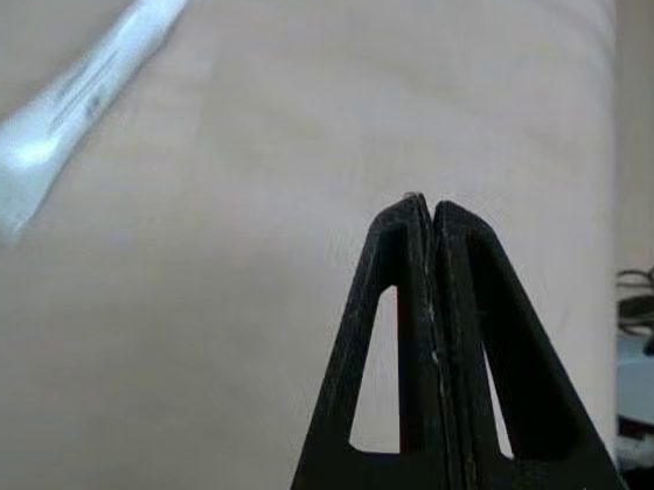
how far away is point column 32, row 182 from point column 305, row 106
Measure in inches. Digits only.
2.8
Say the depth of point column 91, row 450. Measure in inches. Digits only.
6.3
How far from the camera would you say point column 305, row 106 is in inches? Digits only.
7.9
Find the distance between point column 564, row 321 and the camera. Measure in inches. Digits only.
7.7
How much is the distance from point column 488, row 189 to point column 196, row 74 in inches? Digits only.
3.3
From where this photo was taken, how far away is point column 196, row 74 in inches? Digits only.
7.8
